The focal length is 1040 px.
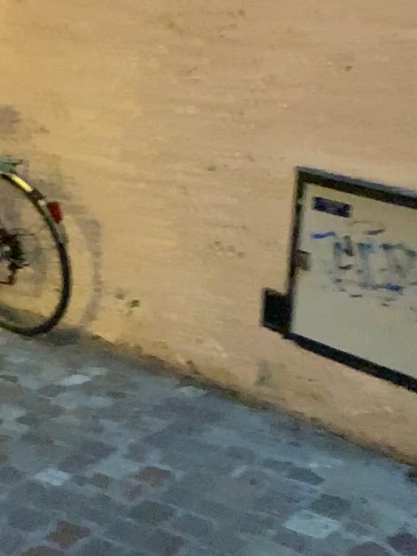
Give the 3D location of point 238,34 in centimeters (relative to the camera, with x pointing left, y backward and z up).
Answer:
(-9, -306, 72)

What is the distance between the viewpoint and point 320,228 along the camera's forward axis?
300cm

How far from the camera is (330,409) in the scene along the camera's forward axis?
3117 mm

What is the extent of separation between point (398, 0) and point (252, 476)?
131cm

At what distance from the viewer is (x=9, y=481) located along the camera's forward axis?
275cm

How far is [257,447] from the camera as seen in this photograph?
3013 millimetres

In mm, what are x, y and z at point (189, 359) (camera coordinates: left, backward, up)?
(65, -3498, -274)

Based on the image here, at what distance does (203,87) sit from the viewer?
3193 mm

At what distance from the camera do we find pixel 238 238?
3246 mm

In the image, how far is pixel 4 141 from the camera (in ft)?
12.9

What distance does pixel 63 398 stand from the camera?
329 centimetres

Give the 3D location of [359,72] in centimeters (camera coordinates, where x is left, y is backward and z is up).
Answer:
(-40, -281, 55)

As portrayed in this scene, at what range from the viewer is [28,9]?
3667 millimetres
